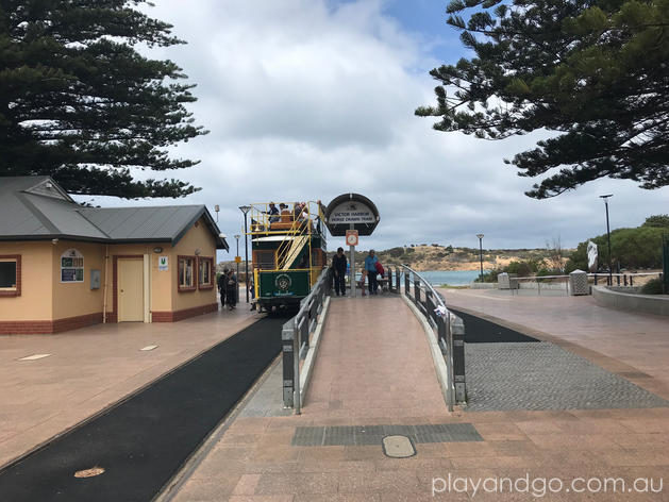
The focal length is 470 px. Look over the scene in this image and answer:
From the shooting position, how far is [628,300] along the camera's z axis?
1554 cm

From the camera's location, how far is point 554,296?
76.1 ft

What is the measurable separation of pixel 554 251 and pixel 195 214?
34.2 m

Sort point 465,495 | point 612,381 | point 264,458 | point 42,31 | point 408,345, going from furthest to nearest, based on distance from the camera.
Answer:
1. point 42,31
2. point 408,345
3. point 612,381
4. point 264,458
5. point 465,495

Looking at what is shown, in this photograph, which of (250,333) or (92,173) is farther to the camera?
(92,173)

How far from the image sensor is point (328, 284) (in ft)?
48.0

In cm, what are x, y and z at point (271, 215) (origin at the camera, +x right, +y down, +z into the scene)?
(-234, -133, 1748)

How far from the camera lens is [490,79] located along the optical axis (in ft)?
39.3

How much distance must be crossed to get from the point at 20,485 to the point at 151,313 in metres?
12.2

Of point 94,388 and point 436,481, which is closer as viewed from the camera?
point 436,481

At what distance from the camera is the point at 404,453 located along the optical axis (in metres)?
4.43

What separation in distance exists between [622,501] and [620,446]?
3.76ft

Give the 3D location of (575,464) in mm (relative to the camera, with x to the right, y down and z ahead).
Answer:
(2104, 1859, 4088)

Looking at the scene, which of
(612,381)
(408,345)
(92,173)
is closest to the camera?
(612,381)

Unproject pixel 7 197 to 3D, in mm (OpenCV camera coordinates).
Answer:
(-10260, -1685, 14723)

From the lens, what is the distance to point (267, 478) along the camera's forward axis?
13.2ft

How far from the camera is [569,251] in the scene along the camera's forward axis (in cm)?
5040

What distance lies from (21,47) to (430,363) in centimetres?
1881

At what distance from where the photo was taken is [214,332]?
13.2 metres

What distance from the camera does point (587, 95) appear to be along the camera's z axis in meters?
8.94

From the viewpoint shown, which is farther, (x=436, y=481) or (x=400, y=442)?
(x=400, y=442)

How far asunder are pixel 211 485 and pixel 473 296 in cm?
2357

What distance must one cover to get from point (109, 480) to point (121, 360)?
563 cm
